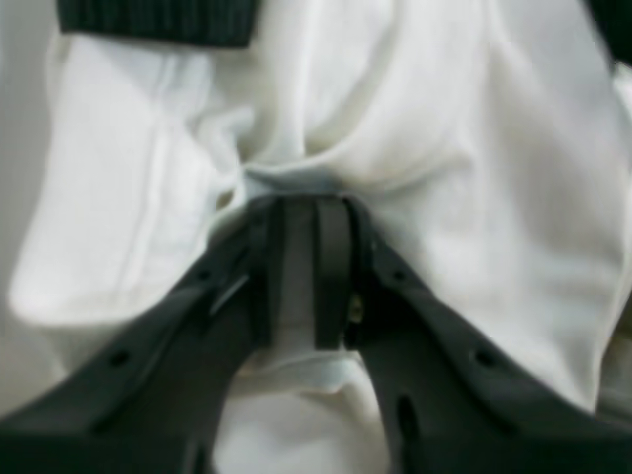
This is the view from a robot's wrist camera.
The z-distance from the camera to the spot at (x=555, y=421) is 5.0 centimetres.
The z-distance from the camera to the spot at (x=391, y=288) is 8.0 centimetres.
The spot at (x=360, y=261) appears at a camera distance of 9.1 centimetres.
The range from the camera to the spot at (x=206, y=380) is 7.7 centimetres.
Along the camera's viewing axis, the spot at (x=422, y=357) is 7.0 centimetres out.
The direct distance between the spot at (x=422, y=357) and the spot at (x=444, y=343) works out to 0.7 centimetres.
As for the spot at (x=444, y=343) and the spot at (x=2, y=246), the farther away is the spot at (x=2, y=246).
